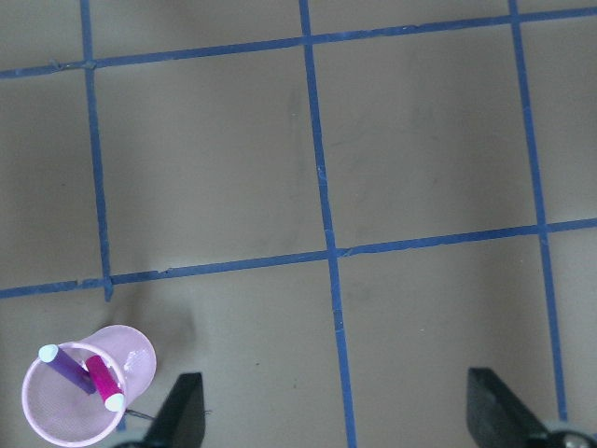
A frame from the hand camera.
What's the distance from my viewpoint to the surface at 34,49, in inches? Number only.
18.7
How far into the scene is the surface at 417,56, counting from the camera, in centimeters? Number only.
48.7
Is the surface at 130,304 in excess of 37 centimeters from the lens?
Yes.
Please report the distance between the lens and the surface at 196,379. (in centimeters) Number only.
14.0
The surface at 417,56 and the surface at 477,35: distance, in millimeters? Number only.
73
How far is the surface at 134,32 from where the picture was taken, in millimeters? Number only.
480
